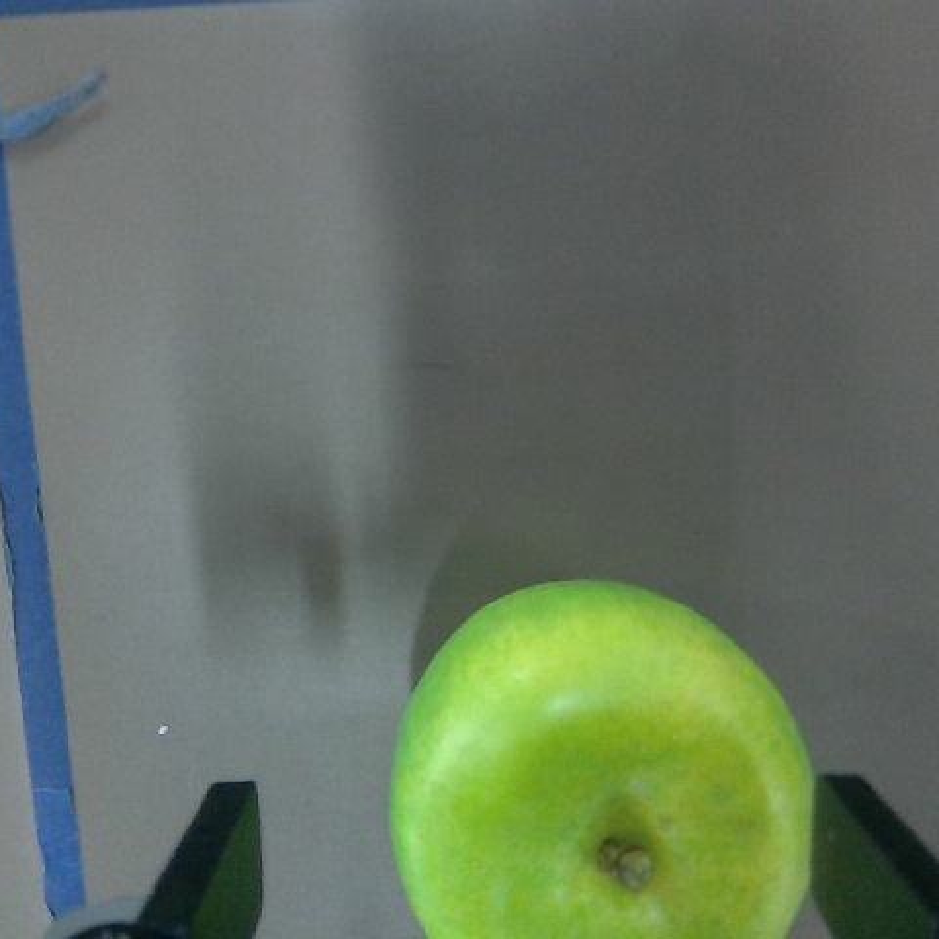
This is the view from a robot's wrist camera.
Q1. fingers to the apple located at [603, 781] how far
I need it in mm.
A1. Around 14 millimetres to the apple located at [603, 781].

